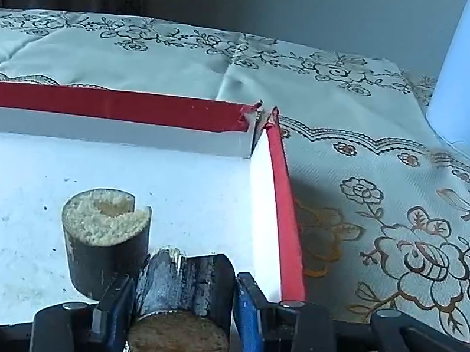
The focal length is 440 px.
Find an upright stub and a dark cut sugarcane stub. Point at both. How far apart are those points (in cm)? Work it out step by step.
Upright stub: pixel (105, 244), depth ≈ 15.5 cm
Dark cut sugarcane stub: pixel (179, 326), depth ≈ 10.8 cm
Gap in the image plane ≈ 3.0 cm
Depth gap = 15.5 − 10.8 = 4.7 cm
Total distance = √(gap in the image plane² + depth gap²) = √(3.0² + 4.7²) = 5.6 cm
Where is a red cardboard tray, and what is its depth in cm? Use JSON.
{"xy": [278, 211], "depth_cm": 19.3}
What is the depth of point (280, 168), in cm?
20.9
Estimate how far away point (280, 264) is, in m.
0.169
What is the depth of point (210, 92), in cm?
36.2
